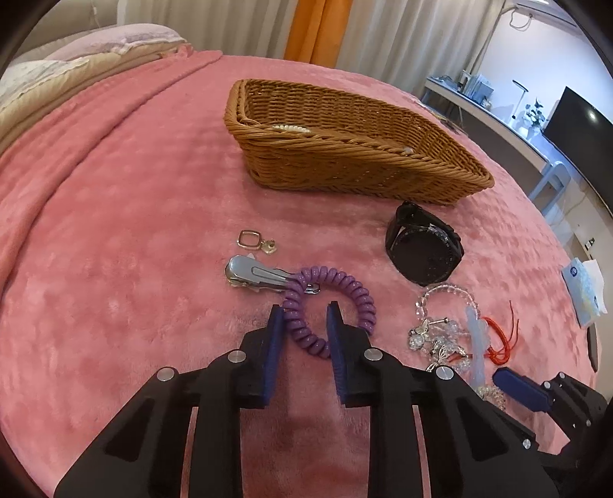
Please tell me the depth of the silver clip at pixel x=256, y=274 as seen from the camera.
Answer:
0.125 m
What is the direct line distance between the wicker basket at pixel x=345, y=161 and the silver clip at pixel x=256, y=274?
Answer:
0.099 m
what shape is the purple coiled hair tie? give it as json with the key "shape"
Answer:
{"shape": "ring"}
What's the camera's distance to the wicker basket at pixel x=345, y=161?
Answer:
0.157 m
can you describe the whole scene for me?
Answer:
a black gripper is reaching over a bed covered with a soft pink blanket, with small accessories like a purple coiled hair tie, a silver clip, a black watch and some bracelets laid out on it. a brown wicker basket sits behind them. in the background there are curtains, a desk and a dark screen on the wall.
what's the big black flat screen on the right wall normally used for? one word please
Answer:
watching
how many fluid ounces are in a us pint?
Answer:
there are 16 us fluid ounces in a us pint.
